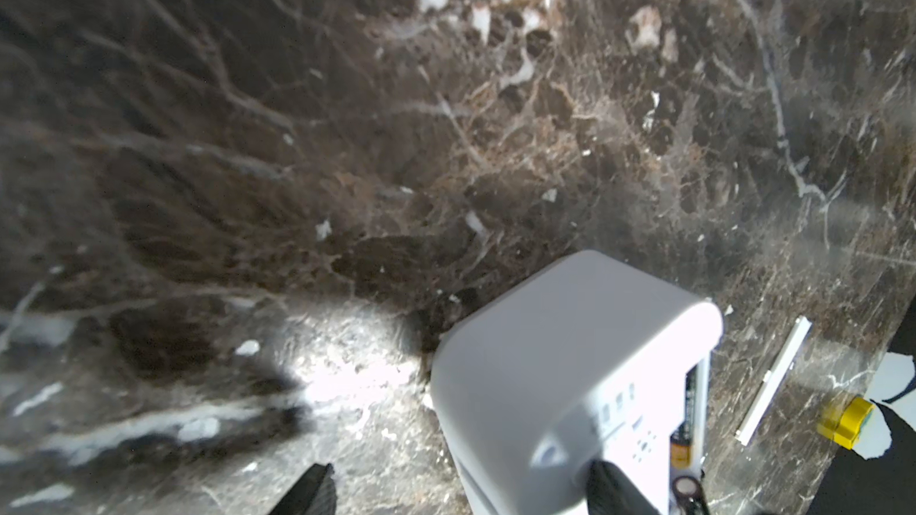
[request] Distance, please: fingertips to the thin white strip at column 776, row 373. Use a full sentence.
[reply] The distance separating the thin white strip at column 776, row 373 from the fingertips is 11.9 inches.
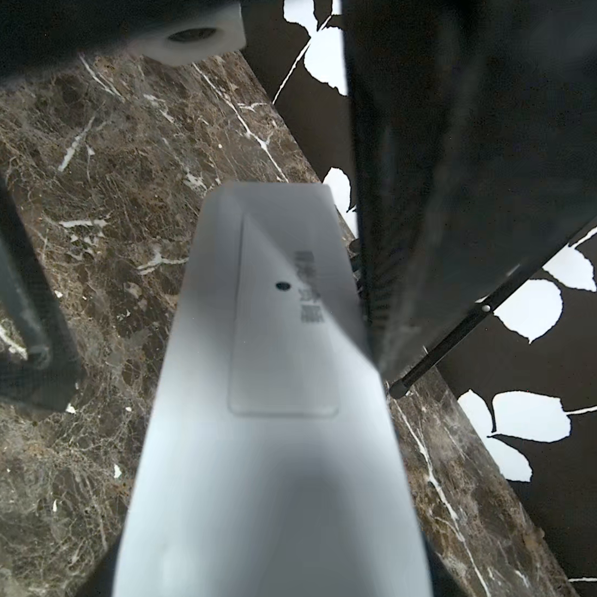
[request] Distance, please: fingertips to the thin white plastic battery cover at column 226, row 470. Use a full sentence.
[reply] The distance separating the thin white plastic battery cover at column 226, row 470 from the fingertips is 1.6 inches.
